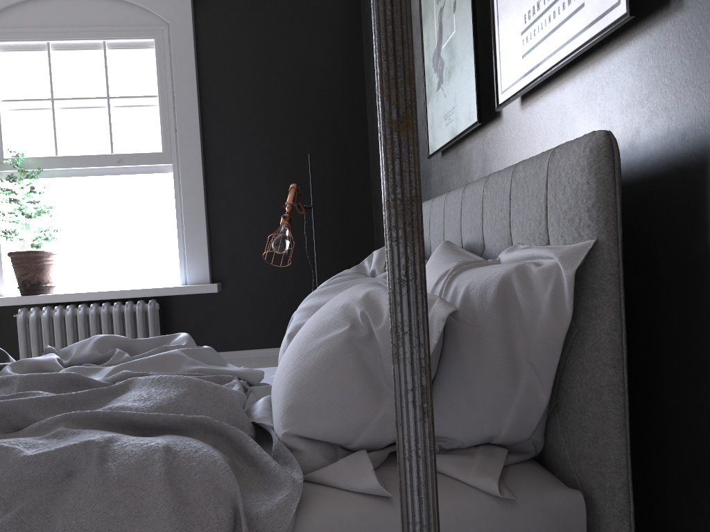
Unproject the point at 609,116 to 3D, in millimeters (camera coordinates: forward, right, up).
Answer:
(1423, 590, 376)

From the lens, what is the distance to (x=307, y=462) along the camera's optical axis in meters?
1.37

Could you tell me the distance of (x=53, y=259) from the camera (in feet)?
15.7

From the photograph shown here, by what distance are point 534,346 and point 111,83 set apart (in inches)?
182

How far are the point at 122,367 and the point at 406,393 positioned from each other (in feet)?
5.87

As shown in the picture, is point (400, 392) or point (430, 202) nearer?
point (400, 392)

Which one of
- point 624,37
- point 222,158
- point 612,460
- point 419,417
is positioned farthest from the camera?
point 222,158

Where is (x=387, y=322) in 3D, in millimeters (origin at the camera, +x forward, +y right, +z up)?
(1378, 72, -99)

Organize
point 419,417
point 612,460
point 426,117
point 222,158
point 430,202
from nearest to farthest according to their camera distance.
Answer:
1. point 419,417
2. point 612,460
3. point 430,202
4. point 426,117
5. point 222,158

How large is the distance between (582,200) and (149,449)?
3.41ft

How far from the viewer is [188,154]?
4.97 m

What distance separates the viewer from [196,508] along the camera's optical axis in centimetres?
117

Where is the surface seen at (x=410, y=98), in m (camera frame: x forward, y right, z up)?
(0.51, 0.05, 0.15)

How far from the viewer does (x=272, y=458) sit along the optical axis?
1.42 metres

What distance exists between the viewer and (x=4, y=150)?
485cm

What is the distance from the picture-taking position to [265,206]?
5.18m

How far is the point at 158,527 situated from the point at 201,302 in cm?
414

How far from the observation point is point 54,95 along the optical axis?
489 centimetres

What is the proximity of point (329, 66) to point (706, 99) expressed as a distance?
4.44m

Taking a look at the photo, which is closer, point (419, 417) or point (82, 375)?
point (419, 417)

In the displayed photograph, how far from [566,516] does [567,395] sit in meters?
0.25

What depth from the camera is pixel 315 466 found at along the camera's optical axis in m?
1.37

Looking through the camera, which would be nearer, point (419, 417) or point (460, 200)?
point (419, 417)
